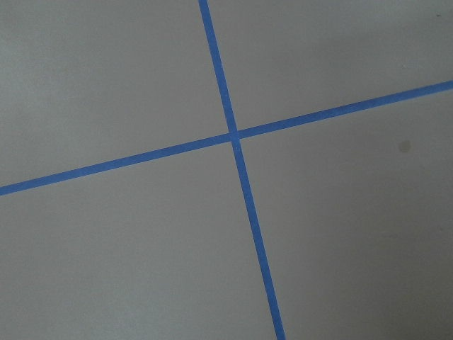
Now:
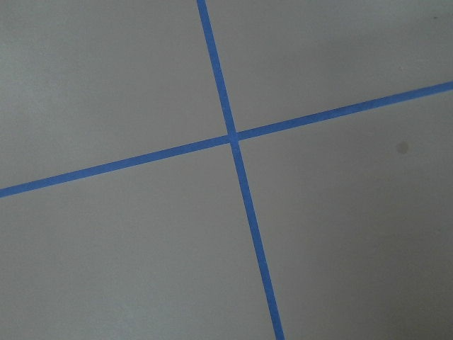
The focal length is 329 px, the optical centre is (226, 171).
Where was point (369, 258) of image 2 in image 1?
[370, 258]
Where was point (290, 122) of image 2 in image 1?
[291, 121]
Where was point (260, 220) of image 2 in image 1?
[261, 219]
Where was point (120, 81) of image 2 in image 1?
[120, 79]
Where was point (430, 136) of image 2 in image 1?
[432, 135]
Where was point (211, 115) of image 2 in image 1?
[212, 114]
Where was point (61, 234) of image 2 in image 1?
[60, 232]
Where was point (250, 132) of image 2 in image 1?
[251, 130]
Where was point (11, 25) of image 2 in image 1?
[10, 22]
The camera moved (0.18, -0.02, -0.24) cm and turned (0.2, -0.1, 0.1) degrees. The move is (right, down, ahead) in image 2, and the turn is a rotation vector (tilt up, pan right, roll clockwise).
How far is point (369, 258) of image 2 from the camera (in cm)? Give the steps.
Match in image 1: (370, 258)
Lens distortion: small
Corrected for the turn = (370, 258) rotated by (-0.2, 0.1, -0.1) degrees = (371, 259)
Disparity in x = 371 - 369 = 2 px, too small to triangulate
Estimated depth ≈ 38.6 cm
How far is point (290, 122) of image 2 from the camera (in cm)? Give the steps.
Match in image 1: (291, 121)
Lens distortion: small
Corrected for the turn = (291, 121) rotated by (-0.2, 0.1, -0.1) degrees = (291, 122)
Disparity in x = 291 - 290 = 1 px, too small to triangulate
Estimated depth ≈ 39.0 cm
